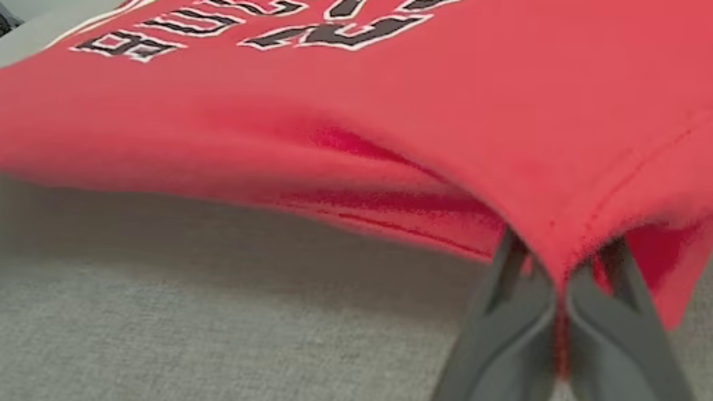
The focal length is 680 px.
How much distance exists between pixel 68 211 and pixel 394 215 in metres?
0.208

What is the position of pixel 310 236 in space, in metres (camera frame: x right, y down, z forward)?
(-0.014, 0.012, 0.240)

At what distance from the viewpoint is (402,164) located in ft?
0.544

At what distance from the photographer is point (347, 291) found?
0.217 m

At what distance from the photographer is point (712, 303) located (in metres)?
0.152

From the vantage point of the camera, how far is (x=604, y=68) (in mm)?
187

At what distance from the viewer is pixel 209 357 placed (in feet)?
0.761

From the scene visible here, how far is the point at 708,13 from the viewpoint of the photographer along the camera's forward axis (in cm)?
19.4

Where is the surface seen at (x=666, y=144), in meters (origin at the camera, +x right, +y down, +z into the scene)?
(0.070, -0.012, 0.143)

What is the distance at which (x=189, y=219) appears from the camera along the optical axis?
28.4 cm

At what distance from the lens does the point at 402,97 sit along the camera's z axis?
194mm

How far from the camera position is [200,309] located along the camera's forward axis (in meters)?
0.248

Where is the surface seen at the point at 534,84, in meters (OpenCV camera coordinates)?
(0.050, -0.033, 0.189)

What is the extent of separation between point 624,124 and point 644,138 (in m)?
0.010
